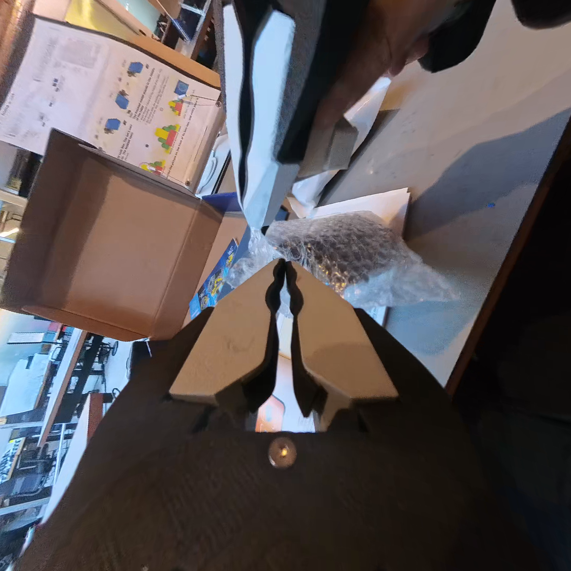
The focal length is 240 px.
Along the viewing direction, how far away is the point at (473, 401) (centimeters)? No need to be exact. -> approximately 24 cm
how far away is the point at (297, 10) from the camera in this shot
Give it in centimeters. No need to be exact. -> approximately 7 cm
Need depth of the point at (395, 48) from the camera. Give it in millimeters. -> approximately 86 mm
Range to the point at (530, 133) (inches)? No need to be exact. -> approximately 7 in
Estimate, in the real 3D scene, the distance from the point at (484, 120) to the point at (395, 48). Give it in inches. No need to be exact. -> approximately 7 in
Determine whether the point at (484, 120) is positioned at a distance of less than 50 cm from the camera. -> yes
